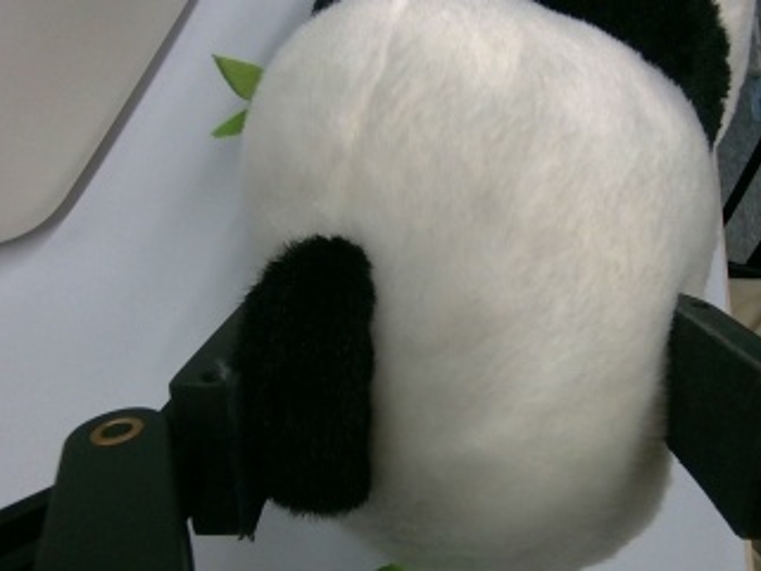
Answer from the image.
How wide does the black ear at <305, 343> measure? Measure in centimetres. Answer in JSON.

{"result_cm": 1.8}

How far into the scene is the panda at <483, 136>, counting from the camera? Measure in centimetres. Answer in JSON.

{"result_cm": 6.8}

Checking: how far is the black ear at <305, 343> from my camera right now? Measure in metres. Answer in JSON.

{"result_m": 0.068}

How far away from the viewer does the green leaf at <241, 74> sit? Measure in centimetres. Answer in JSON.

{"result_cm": 25.9}

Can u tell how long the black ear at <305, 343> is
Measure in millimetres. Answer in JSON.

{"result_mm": 38}

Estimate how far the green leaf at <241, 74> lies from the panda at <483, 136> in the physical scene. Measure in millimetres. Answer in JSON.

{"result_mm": 232}

